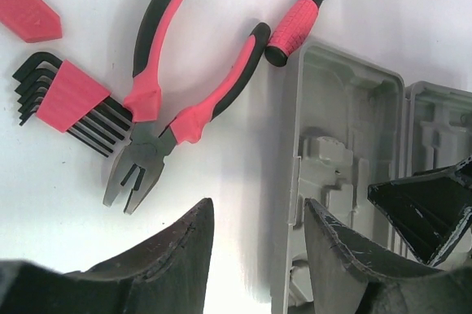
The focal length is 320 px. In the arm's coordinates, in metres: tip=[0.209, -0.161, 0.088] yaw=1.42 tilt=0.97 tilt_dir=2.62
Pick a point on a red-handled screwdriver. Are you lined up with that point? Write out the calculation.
Red-handled screwdriver: pixel (294, 29)
Where the gripper would land if lowered vertically: (207, 196)
Gap right in the image ≈ 0.060 m
Gap up in the image ≈ 0.119 m
Image right, in the arm's axes = (cos(yaw), sin(yaw)) = (cos(1.42), sin(1.42)) = (0.150, 0.989)
Image up, in the arm's axes = (-sin(yaw), cos(yaw)) = (-0.989, 0.150)
Move = gap right · image right + gap up · image up = 0.060 · (0.150, 0.989) + 0.119 · (-0.989, 0.150) = (-0.109, 0.077) m
Goal = tip + move = (0.209, -0.161) + (-0.109, 0.077) = (0.100, -0.084) m
Length of the move = √((-0.109)² + 0.077²) = 0.133 m
Lined up (within 0.02 m)? 0.133 ≥ 0.02, so no
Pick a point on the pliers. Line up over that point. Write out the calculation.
Pliers: pixel (143, 155)
Where the gripper would land if lowered vertically: (207, 196)
Gap right in the image ≈ -0.044 m
Gap up in the image ≈ 0.027 m
Image right, in the arm's axes = (cos(yaw), sin(yaw)) = (cos(1.42), sin(1.42)) = (0.150, 0.989)
Image up, in the arm's axes = (-sin(yaw), cos(yaw)) = (-0.989, 0.150)
Move = gap right · image right + gap up · image up = -0.044 · (0.150, 0.989) + 0.027 · (-0.989, 0.150) = (-0.033, -0.039) m
Goal = tip + move = (0.209, -0.161) + (-0.033, -0.039) = (0.176, -0.200) m
Length of the move = √((-0.033)² + (-0.039)²) = 0.051 m
Lined up before the move (within 0.02 m)? 0.051 ≥ 0.02, so no
